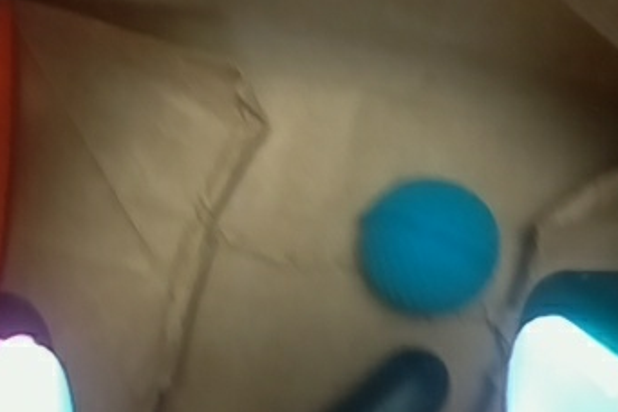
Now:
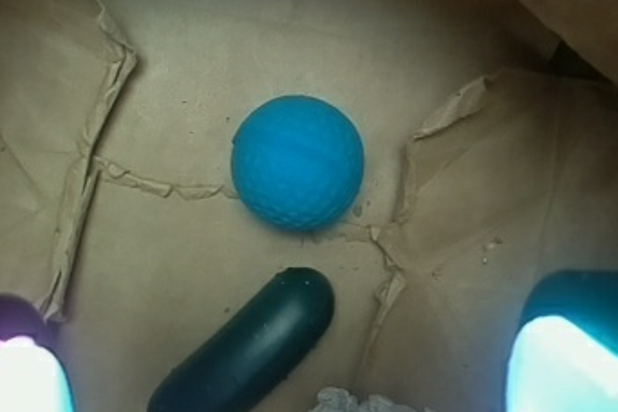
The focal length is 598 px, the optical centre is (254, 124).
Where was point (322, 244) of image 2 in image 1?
[436, 324]
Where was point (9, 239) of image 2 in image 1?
[118, 301]
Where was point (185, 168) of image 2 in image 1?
[302, 239]
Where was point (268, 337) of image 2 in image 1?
out of view
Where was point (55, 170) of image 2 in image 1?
[169, 233]
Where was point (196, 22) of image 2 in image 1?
[320, 89]
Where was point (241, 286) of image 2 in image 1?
[353, 363]
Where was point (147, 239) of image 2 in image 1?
[260, 309]
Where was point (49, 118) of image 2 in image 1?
[166, 178]
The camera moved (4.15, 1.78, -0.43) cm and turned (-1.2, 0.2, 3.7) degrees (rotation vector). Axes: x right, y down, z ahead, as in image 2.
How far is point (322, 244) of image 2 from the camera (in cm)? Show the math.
Match in image 1: (436, 324)
Lens distortion: small
With the camera's turn undone = (436, 324) rotated by (1.2, -0.2, -3.7) degrees = (445, 298)
Parallax in x = 445 - 322 = 123 px
Pixels from centre = 445 - 254 = 191 px
Depth = (focal length * move right - pixels from centre * move ahead) / parallax = (598 * 4.15 - 191 * (-0.43)) / 123 = (2481.7 - (-82.13)) / 123 = 2563.83 / 123 = 20.8 cm
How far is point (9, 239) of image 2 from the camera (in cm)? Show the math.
Match in image 1: (118, 301)
Lens distortion: small
With the camera's turn undone = (118, 301) rotated by (1.2, -0.2, -3.7) degrees = (128, 296)
Parallax in x = 128 - 9 = 119 px
Pixels from centre = 128 - 254 = -126 px
Depth = (focal length * move right - pixels from centre * move ahead) / parallax = (598 * 4.15 - (-126) * (-0.43)) / 119 = (2481.7 - 54.18) / 119 = 2427.52 / 119 = 20.4 cm
